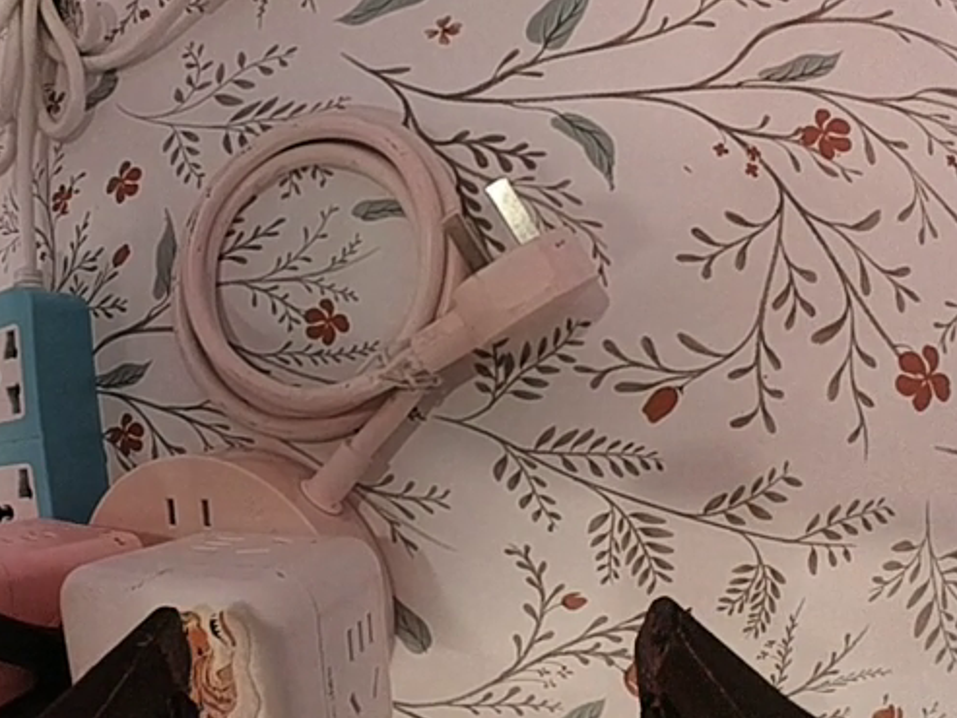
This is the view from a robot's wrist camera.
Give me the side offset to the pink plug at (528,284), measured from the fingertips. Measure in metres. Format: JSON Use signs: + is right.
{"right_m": 0.029}

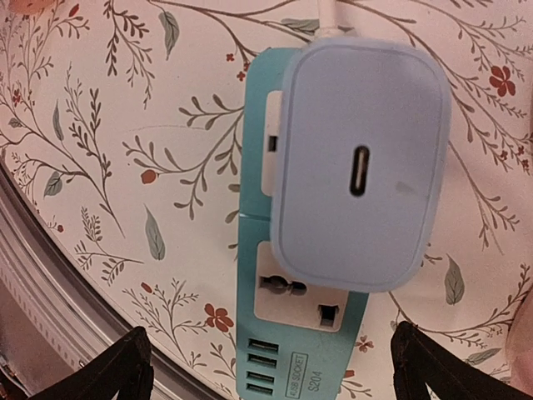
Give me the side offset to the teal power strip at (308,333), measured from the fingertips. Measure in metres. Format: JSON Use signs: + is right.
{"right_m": 0.015}

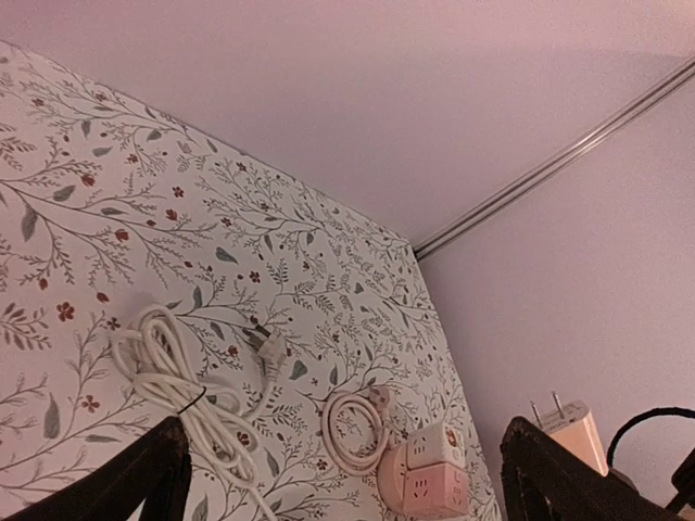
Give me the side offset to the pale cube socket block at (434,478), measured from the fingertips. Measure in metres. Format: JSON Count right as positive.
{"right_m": 0.106}

